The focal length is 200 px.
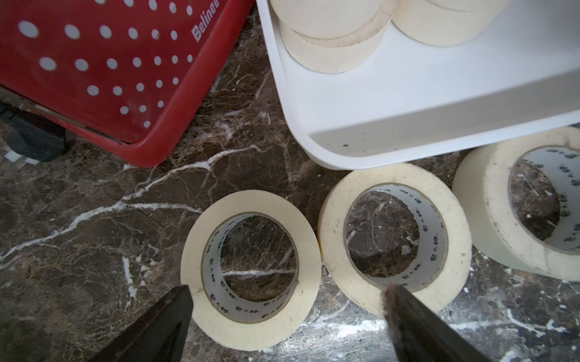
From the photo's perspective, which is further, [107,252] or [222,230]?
[107,252]

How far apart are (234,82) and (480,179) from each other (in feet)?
0.825

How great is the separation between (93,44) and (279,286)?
0.707ft

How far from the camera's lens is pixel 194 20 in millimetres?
174

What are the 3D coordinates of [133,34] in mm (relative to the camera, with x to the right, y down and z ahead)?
(-104, -93, 137)

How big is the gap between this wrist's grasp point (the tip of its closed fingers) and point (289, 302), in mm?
73

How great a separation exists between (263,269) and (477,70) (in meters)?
0.294

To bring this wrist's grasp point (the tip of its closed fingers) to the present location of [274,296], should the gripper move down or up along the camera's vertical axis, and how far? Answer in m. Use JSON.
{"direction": "down", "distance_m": 0.053}

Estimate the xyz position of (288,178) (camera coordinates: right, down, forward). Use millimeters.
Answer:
(0, -2, 210)

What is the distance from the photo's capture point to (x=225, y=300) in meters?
0.176

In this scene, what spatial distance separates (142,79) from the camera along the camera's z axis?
156mm

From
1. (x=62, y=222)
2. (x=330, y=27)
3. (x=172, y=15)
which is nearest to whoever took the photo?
(x=172, y=15)

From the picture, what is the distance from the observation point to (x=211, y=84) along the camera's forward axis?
8.51 inches

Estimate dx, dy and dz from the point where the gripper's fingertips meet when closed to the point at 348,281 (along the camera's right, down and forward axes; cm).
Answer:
(4.7, 2.2, 6.2)

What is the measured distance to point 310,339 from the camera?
18.5 cm

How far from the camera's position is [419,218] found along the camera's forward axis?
190 millimetres

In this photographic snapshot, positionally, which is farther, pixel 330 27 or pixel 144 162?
pixel 144 162

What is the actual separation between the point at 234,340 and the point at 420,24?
32.1 centimetres

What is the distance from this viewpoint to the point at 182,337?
8.8 cm

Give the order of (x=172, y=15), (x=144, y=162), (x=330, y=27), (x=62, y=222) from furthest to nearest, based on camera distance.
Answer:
(x=62, y=222), (x=144, y=162), (x=330, y=27), (x=172, y=15)

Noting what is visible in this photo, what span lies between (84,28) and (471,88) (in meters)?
0.321

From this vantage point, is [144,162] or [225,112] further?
[225,112]

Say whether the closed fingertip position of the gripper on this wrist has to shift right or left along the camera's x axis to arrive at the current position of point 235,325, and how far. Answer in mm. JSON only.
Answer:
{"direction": "left", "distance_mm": 40}

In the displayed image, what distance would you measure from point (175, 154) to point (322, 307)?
0.210m

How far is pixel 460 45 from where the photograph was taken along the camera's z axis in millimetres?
219

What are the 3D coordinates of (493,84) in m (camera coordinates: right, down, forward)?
(0.214, -0.094, 0.210)

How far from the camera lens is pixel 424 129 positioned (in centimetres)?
20.7
